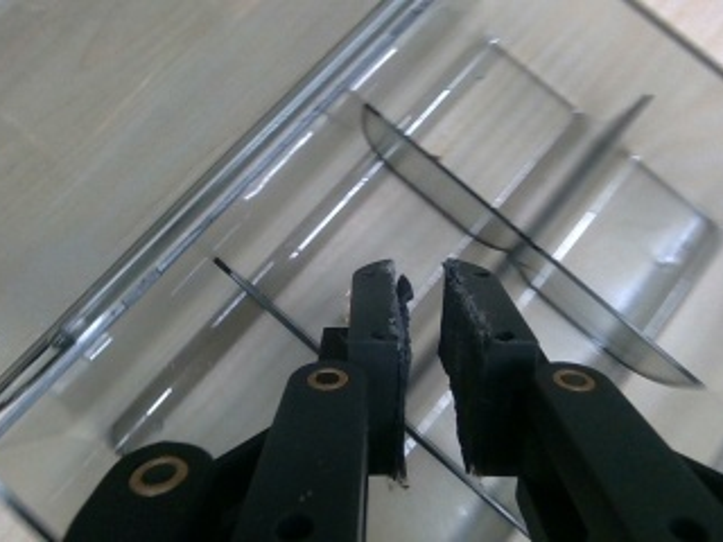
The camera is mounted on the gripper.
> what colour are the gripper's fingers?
black
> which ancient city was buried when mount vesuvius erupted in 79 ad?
pompeii was buried by the eruption.
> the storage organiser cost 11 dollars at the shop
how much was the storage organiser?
11 dollars
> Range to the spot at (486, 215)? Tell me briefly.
Its depth is about 0.147 meters.
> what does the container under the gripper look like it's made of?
clear plastic
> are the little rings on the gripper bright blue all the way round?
no, they're a brassy gold
